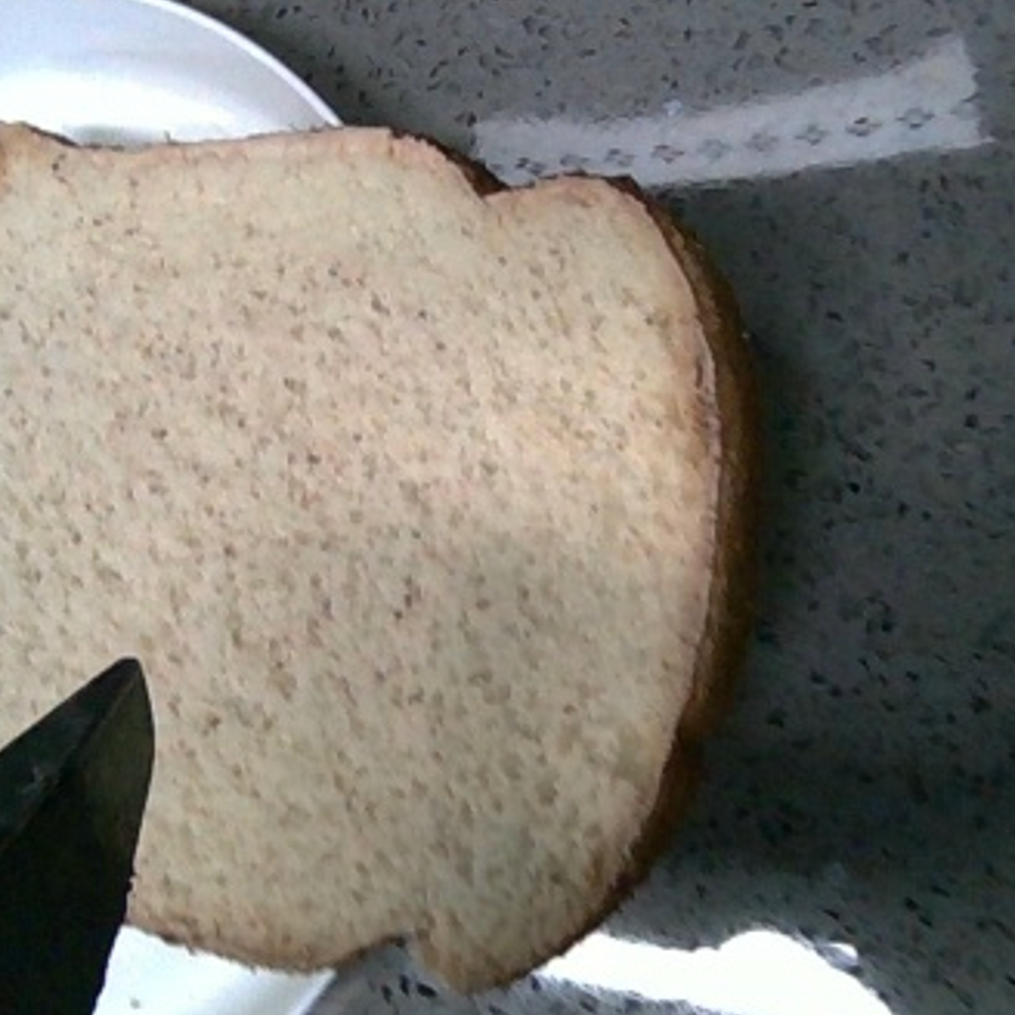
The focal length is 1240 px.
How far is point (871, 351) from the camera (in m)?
0.164
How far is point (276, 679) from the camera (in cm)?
15.1
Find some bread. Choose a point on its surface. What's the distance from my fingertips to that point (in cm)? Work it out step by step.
Where the fingertips would meet: pixel (634, 694), depth ≈ 10.0 cm
Bread: pixel (323, 558), depth ≈ 15.0 cm
Forward = object depth - fingertip depth = 15.0 - 10.0 = 5.0 cm
Right of the fingertips ≈ -3.4 cm
Down from the fingertips ≈ -0.5 cm
Total distance = sqrt(forward^2 + right^2 + down^2) = sqrt(5.0^2 + (-3.4)^2 + (-0.5)^2) = 6.1 cm
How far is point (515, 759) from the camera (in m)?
0.134
